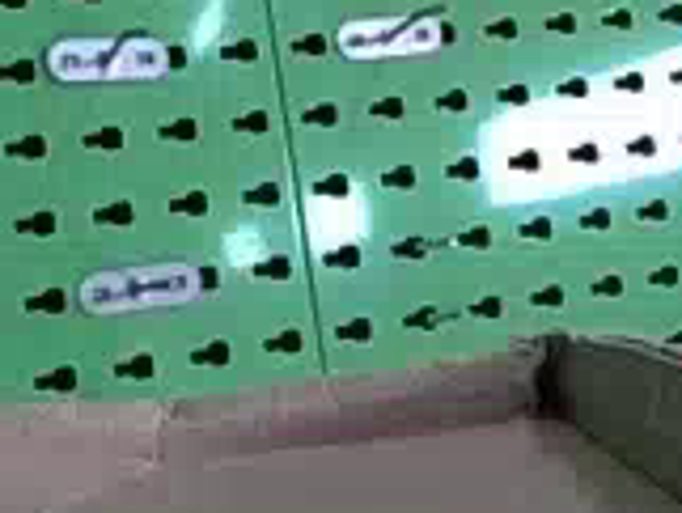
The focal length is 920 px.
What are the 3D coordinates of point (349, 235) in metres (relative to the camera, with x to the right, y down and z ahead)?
(0.004, -0.015, 0.616)

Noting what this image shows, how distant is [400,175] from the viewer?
0.651 m

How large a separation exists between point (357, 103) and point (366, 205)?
7.0 cm

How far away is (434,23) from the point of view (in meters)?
0.648

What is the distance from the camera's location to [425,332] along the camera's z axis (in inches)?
24.76

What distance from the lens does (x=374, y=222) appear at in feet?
2.043

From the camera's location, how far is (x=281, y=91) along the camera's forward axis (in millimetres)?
608

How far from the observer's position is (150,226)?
0.573 metres

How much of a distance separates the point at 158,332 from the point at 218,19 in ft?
0.689

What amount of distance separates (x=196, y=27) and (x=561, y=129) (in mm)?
272

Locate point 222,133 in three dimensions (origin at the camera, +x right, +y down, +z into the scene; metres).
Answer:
(-0.079, -0.081, 0.592)

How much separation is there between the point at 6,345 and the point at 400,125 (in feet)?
0.976

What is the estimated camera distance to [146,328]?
56.9cm

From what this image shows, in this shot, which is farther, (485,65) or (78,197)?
(485,65)

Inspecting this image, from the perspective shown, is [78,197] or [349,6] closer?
[78,197]

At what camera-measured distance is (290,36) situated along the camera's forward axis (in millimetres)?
612

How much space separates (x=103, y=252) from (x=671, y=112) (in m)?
0.432

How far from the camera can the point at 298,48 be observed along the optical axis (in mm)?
625

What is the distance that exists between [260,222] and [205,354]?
0.092 m

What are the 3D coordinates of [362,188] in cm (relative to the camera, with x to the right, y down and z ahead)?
(1.3, -4.6, 62.2)
